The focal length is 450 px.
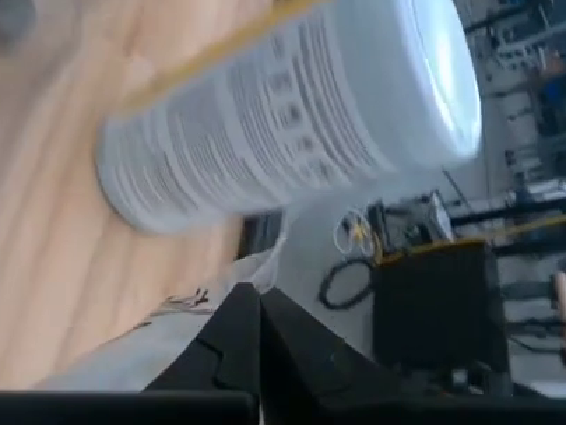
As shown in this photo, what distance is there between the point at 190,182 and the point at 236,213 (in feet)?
0.120

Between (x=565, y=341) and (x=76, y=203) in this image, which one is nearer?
(x=76, y=203)

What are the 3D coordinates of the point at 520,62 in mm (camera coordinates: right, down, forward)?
(2374, -1519, 4990)

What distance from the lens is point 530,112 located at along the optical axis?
502.1 cm

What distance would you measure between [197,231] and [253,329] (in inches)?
11.47

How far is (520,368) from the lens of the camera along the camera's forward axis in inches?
99.41

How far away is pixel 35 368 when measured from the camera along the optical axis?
236mm

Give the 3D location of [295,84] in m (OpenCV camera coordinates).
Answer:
(0.005, -0.057, 0.207)

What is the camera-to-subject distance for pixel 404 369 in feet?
7.397

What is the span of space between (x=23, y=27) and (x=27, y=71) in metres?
0.031

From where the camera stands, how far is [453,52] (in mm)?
239

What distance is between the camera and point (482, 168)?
16.103 ft

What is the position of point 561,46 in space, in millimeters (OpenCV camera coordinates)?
(2606, -1568, 4731)

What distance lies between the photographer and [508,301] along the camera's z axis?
8.203 feet

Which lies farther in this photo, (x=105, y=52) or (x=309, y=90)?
(x=105, y=52)

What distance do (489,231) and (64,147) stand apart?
3.415 metres

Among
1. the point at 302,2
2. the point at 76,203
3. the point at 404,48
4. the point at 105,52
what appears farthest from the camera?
the point at 105,52

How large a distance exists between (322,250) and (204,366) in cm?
211.3

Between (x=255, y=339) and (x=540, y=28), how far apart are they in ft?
17.397

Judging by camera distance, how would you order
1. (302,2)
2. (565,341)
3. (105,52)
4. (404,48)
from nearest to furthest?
(404,48) < (302,2) < (105,52) < (565,341)

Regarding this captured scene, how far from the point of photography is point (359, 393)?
0.059 meters

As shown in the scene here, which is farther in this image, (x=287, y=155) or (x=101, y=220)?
(x=101, y=220)

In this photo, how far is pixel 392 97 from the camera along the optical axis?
0.631 ft
